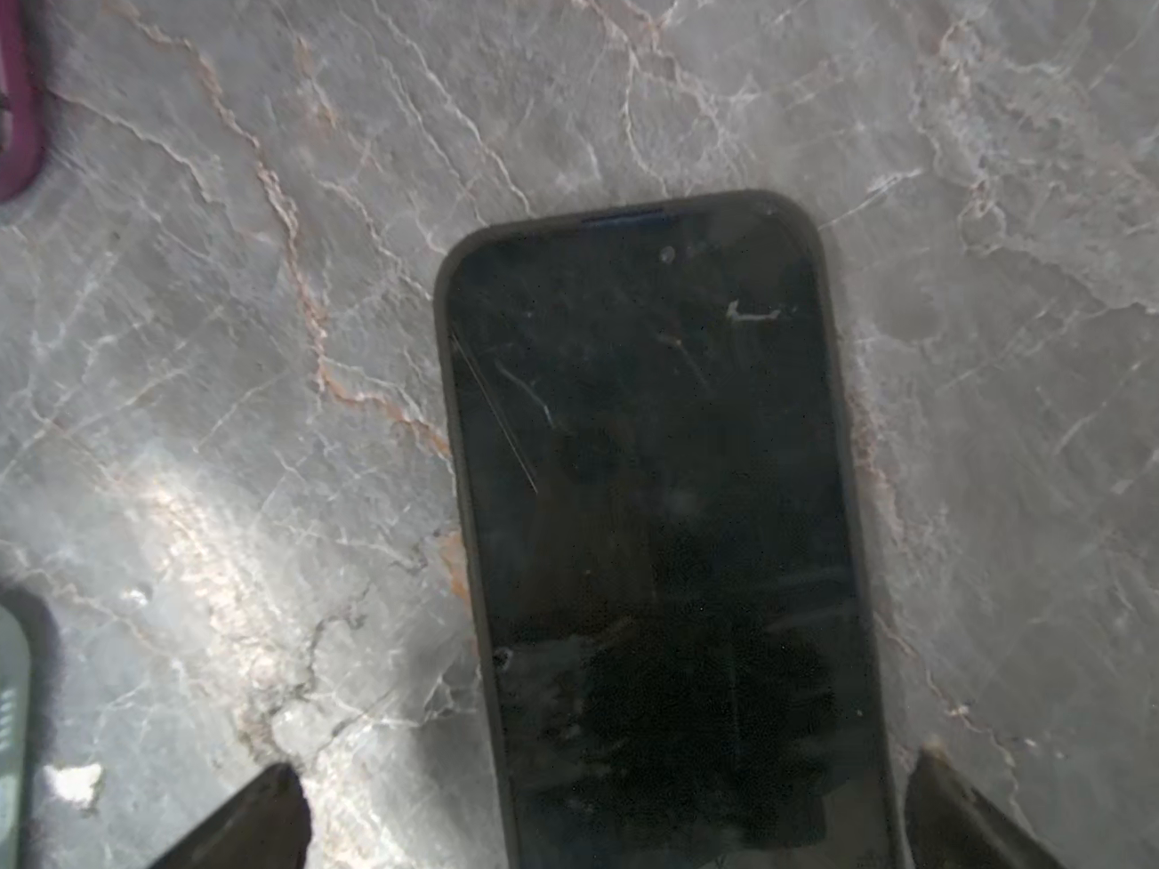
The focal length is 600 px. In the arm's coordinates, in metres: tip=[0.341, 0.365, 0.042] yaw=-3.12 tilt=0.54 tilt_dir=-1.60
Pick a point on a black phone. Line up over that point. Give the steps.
Black phone: at (669, 591)
Where the gripper would land: (591, 749)
Offset right in the image ≈ 0.015 m
Offset up in the image ≈ 0.028 m
Image right, in the arm's axes = (cos(yaw), sin(yaw)) = (cos(-3.12), sin(-3.12)) = (-1.000, -0.022)
Image up, in the arm's axes = (-sin(yaw), cos(yaw)) = (0.022, -1.000)
Move = offset right × image right + offset up × image up = 0.015 × (-1.000, -0.022) + 0.028 × (0.022, -1.000) = (-0.014, -0.028) m
New position = tip + move = (0.341, 0.365) + (-0.014, -0.028) = (0.327, 0.337) m
Length of the move = √((-0.014)² + (-0.028)²) = 0.031 m
Lined up already (within 0.02 m)? 0.031 ≥ 0.02, so no
